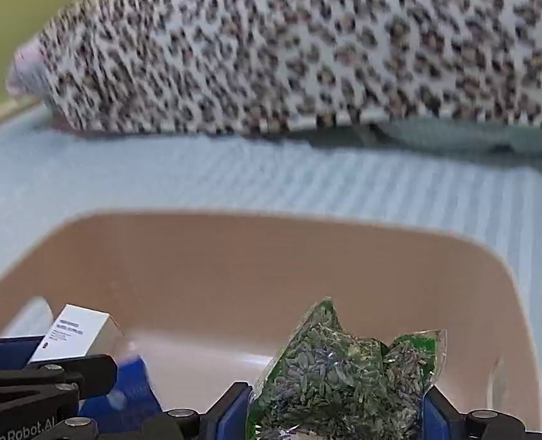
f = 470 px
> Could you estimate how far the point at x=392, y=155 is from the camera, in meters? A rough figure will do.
0.60
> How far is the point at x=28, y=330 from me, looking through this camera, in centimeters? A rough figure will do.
28
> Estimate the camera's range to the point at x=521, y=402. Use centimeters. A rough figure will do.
16
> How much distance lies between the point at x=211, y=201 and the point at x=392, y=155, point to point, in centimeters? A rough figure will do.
24
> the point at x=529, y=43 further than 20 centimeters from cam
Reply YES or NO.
YES.
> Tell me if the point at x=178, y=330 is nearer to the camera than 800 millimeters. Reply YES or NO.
YES.
